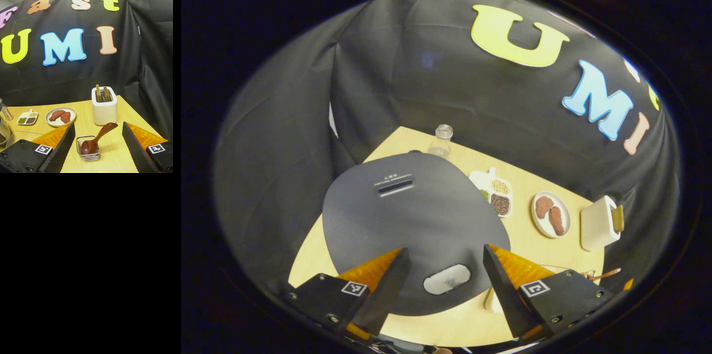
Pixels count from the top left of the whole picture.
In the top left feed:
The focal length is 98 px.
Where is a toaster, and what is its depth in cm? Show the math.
Position in the image: (104, 106)
Endpoints: (93, 106), (117, 104)
Span in the image = √((117 − 93)² + (106 − 104)²) = 24 px
Actual span ≈ 11.3 cm
Distance from the camera = focal length × actual span / span in the image = 98 × 11.3 / 24 = 46.1 cm
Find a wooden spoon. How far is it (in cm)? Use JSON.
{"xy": [106, 130], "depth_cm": 25.0}
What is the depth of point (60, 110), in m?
0.61
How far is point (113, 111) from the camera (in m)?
0.44
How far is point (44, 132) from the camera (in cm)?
41.6
